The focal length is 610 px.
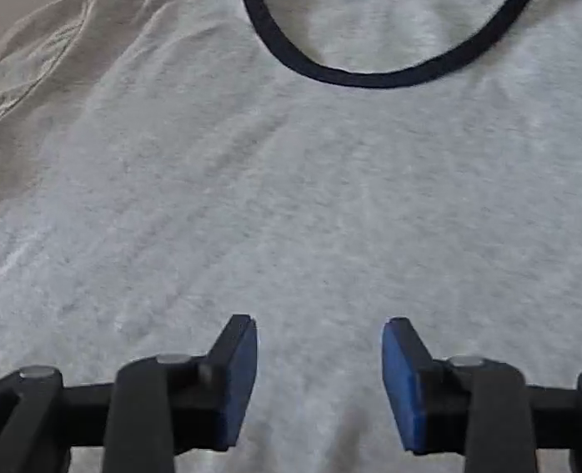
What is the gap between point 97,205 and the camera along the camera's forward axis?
11.38 inches

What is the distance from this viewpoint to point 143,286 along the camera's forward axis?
0.831 feet

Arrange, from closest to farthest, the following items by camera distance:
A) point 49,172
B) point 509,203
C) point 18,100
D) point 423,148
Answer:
point 509,203 → point 423,148 → point 49,172 → point 18,100

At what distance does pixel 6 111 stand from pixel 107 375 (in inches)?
8.14

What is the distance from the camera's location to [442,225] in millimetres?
241

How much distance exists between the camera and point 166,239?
0.27 metres

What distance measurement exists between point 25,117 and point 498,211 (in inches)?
10.88

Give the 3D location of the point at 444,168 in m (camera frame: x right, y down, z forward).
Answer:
(0.065, -0.028, 0.260)

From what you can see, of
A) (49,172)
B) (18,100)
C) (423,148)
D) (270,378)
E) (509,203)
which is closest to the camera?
(270,378)

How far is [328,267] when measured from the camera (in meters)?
0.24

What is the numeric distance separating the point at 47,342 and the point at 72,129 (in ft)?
0.45

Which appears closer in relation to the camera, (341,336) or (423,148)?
(341,336)

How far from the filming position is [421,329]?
0.705 feet

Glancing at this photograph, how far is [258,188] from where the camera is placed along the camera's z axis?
275 millimetres

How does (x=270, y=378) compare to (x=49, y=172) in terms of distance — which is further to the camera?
(x=49, y=172)

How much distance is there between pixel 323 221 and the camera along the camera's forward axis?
0.836ft

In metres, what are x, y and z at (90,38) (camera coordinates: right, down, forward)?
(-0.132, -0.127, 0.380)

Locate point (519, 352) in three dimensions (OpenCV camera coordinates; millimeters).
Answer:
(77, 40, 200)

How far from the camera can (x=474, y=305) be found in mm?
216

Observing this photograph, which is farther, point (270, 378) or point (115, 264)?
point (115, 264)

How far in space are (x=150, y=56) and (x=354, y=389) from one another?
0.25 metres

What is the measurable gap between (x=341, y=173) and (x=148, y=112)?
4.74 inches

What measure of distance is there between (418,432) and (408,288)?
0.446 ft
